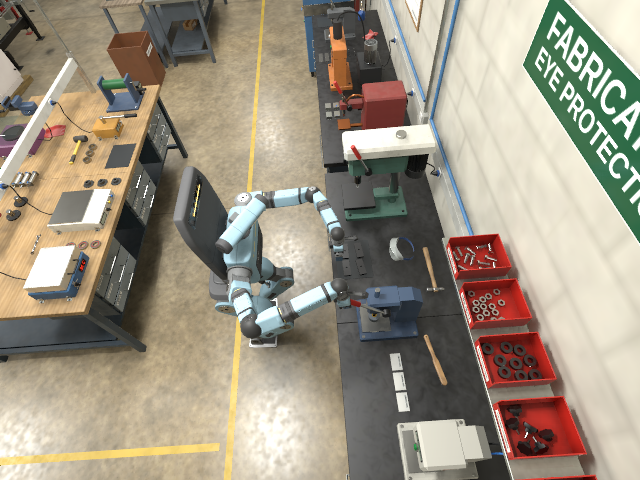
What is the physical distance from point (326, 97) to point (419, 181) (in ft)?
4.148

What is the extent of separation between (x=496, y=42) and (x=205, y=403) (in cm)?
288.4

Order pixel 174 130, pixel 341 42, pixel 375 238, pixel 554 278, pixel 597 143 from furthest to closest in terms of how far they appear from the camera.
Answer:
pixel 174 130 > pixel 341 42 > pixel 375 238 > pixel 554 278 > pixel 597 143

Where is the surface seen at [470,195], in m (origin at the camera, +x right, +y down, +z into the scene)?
(0.787, -0.233, 1.913)

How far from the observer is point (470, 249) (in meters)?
1.543

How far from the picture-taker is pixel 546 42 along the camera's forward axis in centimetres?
118.0

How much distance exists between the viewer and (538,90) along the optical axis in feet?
4.081

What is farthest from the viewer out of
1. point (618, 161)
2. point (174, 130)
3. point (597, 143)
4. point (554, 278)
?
point (174, 130)

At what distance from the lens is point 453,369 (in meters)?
1.924

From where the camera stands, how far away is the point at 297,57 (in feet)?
17.646

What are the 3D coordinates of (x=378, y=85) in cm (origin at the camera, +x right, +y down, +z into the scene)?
(44.1, -116.6, 276.1)

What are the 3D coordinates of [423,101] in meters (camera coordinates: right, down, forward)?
(0.715, -0.957, 2.527)

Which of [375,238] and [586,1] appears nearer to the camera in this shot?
[586,1]

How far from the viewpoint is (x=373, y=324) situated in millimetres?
2028

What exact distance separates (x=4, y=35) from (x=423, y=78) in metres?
6.659

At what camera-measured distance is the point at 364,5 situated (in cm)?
511.8

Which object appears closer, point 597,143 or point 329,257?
point 597,143

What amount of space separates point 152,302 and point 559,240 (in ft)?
10.287

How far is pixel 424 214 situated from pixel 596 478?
5.571 feet

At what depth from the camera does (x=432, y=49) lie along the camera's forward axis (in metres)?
2.334

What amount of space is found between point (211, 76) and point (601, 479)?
5.691 metres

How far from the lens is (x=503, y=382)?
119.0 centimetres

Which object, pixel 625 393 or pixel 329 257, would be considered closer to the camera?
pixel 625 393
